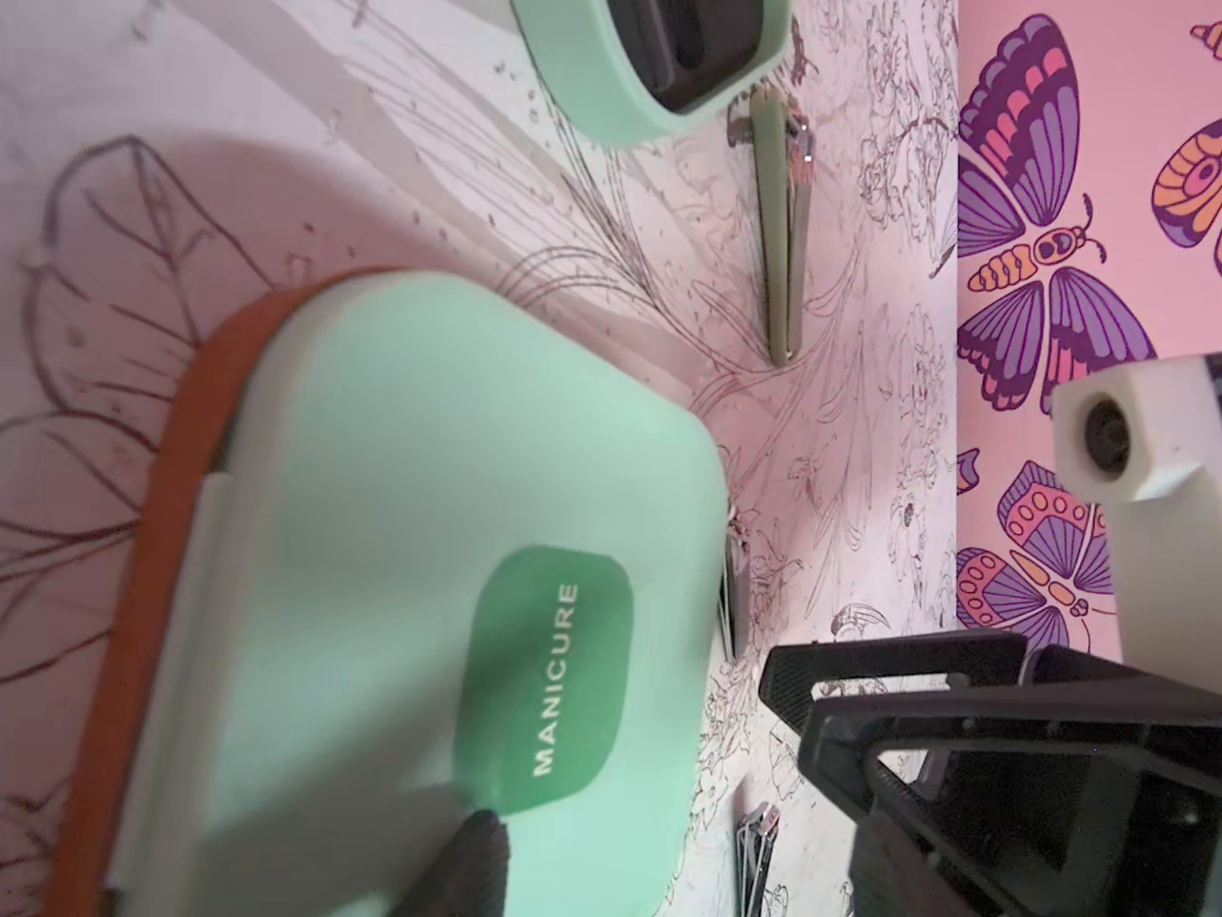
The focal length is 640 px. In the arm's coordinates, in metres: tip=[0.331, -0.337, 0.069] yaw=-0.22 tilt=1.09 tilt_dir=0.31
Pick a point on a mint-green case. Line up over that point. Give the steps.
Mint-green case: at (459, 483)
Where the gripper would land: (546, 802)
Gap right in the picture ≈ -0.020 m
Gap up in the picture ≈ 0.052 m
Picture right, in the arm's axes = (cos(yaw), sin(yaw)) = (cos(-0.22), sin(-0.22)) = (0.976, -0.218)
Picture up, in the arm's axes = (-sin(yaw), cos(yaw)) = (0.218, 0.976)
Move = gap right · picture right + gap up · picture up = -0.020 · (0.976, -0.218) + 0.052 · (0.218, 0.976) = (-0.008, 0.055) m
New position = tip + move = (0.331, -0.337) + (-0.008, 0.055) = (0.323, -0.282) m
Distance to move = √((-0.008)² + 0.055²) = 0.056 m
Already lined up (within 0.02 m)? 0.056 ≥ 0.02, so no
